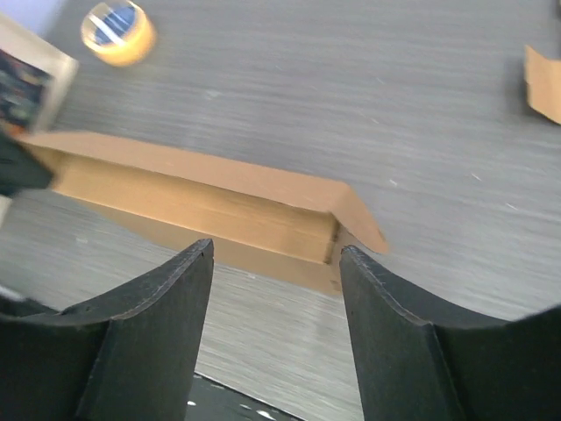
Input: What depth would a depth sensor at the camera report for the spot at <229, 37>?
Options: 18.4 centimeters | 32.0 centimeters | 96.9 centimeters | 55.7 centimeters
Output: 55.7 centimeters
Input: distance from camera to the spot at <182, 99>?
Options: 53.8 centimeters | 109.3 centimeters | 222.0 centimeters | 451.1 centimeters
Output: 53.8 centimeters
Input: What's the distance from my viewpoint to the spot at <107, 381>?
Options: 12.8 centimeters | 6.2 centimeters
Output: 6.2 centimeters
Input: Report the point-to-point distance between the spot at <380, 275> and the spot at <107, 381>.
Options: 7.7 centimeters | 5.0 centimeters | 3.3 centimeters | 2.2 centimeters
Output: 7.7 centimeters
Input: How big is the depth gap between the spot at <239, 40> and the spot at <380, 275>?
Options: 91.4 centimeters | 44.4 centimeters
Output: 44.4 centimeters
Input: How far is the spot at <529, 223> from me, looking through this camera?
Options: 37.5 centimeters | 65.5 centimeters | 12.3 centimeters | 21.5 centimeters
Output: 37.5 centimeters
